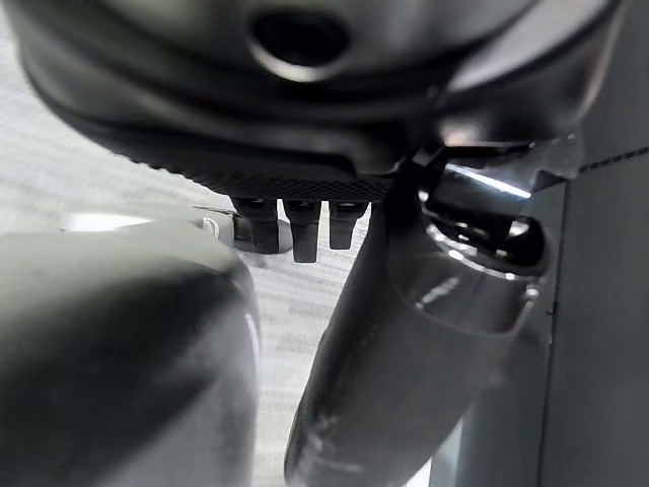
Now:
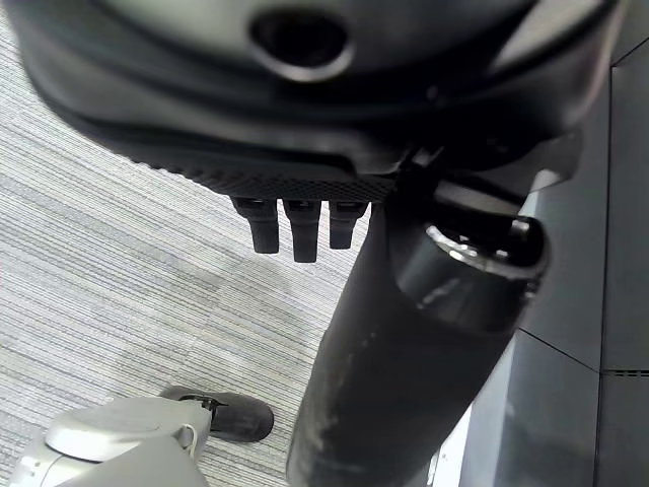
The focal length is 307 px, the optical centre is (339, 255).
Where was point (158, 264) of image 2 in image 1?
hidden
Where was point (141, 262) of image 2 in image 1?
hidden
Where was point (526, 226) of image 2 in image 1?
on the gripper
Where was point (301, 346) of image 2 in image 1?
hidden
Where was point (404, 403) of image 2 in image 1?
on the gripper
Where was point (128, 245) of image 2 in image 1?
hidden
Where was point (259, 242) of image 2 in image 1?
on the gripper
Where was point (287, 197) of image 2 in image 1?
on the gripper
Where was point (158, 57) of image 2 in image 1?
on the gripper
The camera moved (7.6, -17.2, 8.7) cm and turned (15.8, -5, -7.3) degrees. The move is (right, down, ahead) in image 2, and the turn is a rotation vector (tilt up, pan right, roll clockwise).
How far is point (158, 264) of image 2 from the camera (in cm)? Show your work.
In image 1: hidden, so can't triangulate
Depth by eye ≈ 55.8 cm
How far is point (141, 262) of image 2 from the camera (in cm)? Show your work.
In image 1: hidden, so can't triangulate
Depth by eye ≈ 55.0 cm
